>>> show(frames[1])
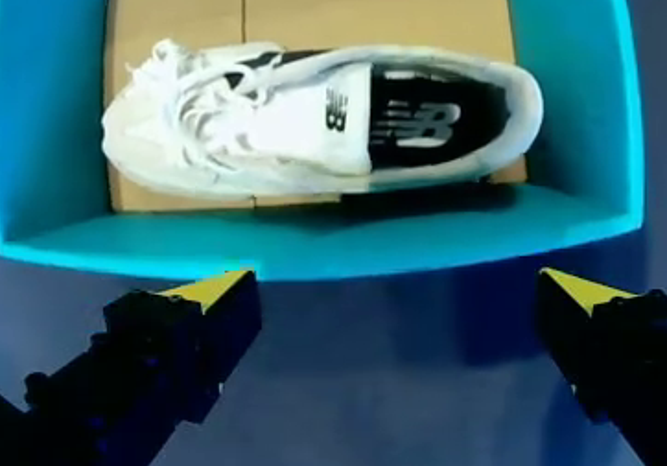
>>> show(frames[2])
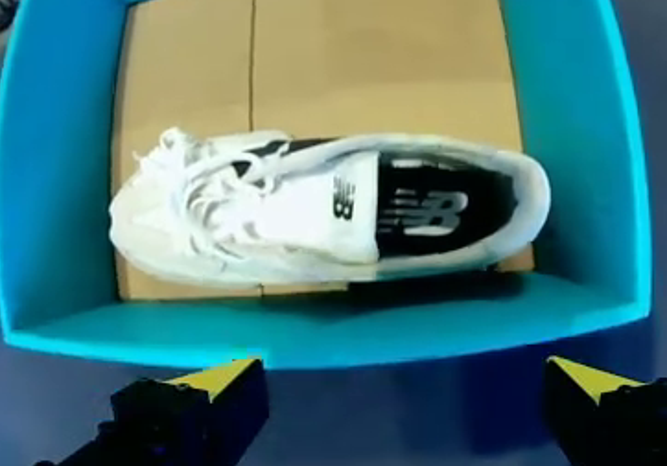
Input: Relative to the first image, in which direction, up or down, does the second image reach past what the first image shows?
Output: Up
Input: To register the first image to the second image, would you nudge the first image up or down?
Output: Down
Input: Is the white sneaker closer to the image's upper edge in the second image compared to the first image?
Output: No
